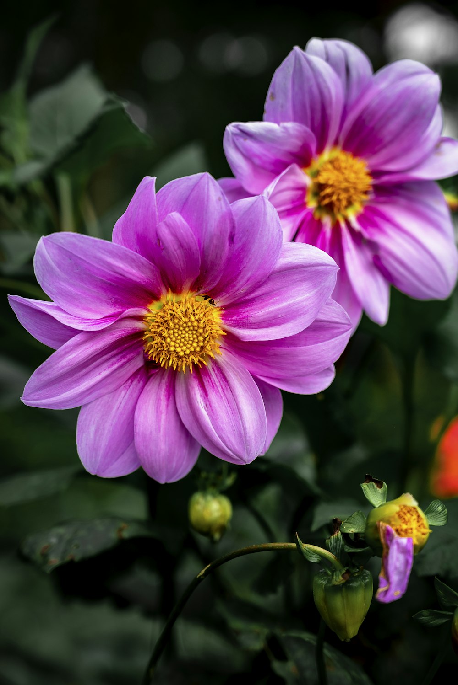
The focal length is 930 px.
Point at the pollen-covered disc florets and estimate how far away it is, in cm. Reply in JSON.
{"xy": [182, 331], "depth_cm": 27.1}
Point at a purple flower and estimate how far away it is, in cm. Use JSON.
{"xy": [179, 330], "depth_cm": 27.2}
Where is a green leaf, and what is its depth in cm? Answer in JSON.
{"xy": [79, 540], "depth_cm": 28.9}
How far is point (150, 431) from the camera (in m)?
0.264
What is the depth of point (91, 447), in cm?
26.0
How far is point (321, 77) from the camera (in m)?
0.276
